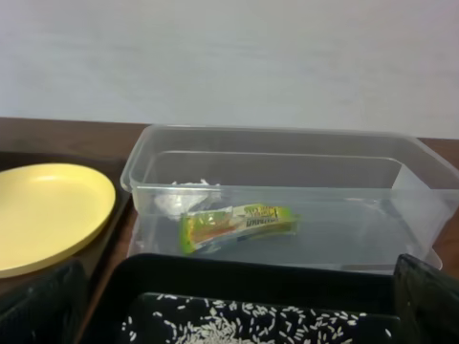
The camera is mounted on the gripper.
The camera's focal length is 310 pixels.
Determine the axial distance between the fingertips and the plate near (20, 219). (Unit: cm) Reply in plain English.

The approach-axis offset between the TCP and the plate near (20, 219) is 22 cm.

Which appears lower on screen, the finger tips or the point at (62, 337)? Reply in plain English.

The point at (62, 337) is lower in the camera image.

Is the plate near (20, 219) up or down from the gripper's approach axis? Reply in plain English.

In the gripper's frame, pointing straight at the plate near (20, 219) requires the gripper to move down.

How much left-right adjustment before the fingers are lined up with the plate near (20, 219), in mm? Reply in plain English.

The side-to-side move that centers the gripper on the plate near (20, 219) is 242 mm left.

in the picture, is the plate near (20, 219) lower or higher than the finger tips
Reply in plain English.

The plate near (20, 219) is higher in the picture.

